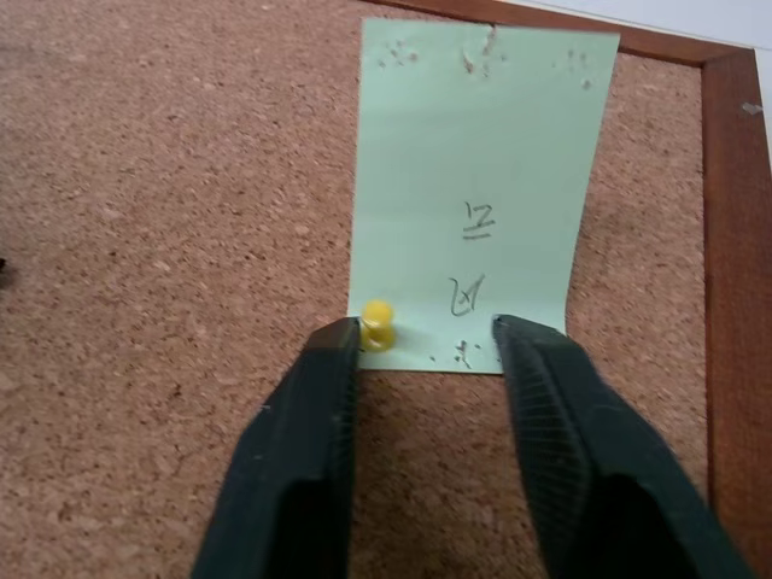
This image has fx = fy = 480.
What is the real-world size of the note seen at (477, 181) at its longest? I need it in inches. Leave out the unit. 2.8
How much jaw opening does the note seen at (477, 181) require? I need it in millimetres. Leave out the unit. 48
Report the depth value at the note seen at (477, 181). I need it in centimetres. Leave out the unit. 9.7
